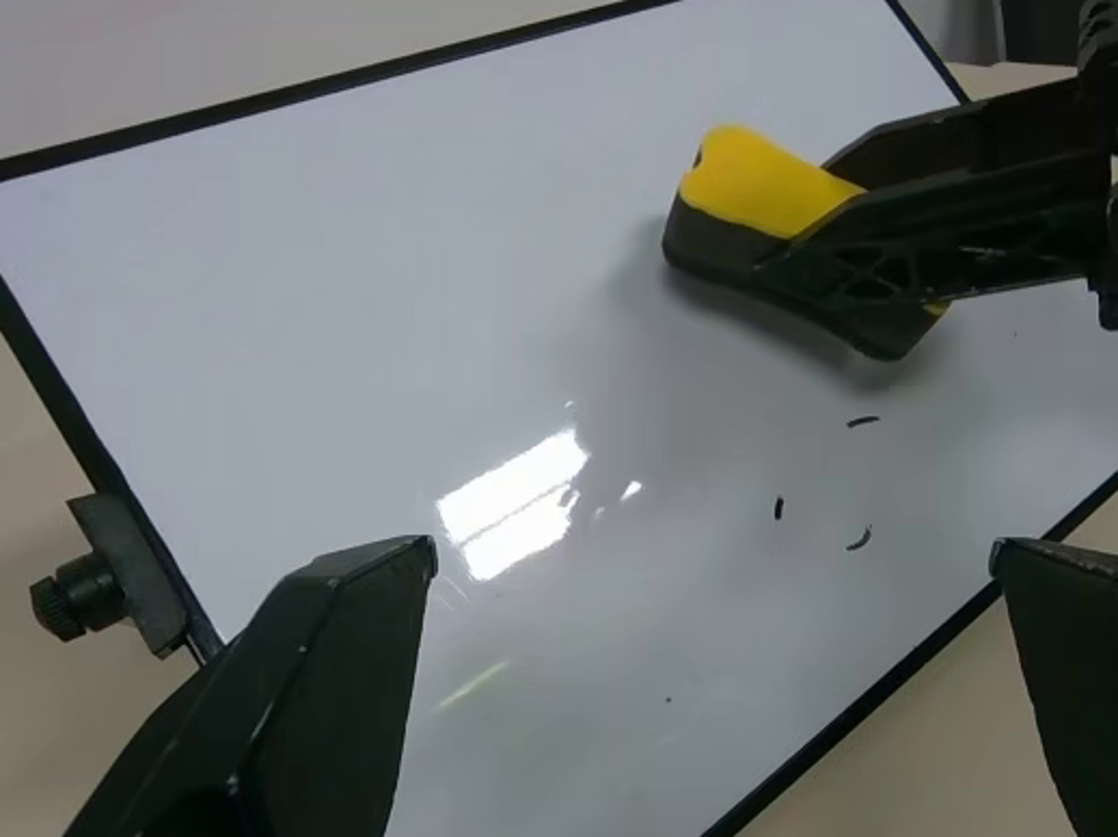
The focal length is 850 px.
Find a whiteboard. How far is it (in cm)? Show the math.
Location: (372, 311)
Edge pixels: (403, 75), (824, 726)
Size in pixels = √((824 - 403)² + (726 - 75)²) = 775 px
Actual size ≈ 19.0 cm
Depth = focal length × actual size / size in pixels = 850 × 19.0 / 775 = 20.8 cm
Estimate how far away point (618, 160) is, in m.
0.23
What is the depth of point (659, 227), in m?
0.22
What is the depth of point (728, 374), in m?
0.21
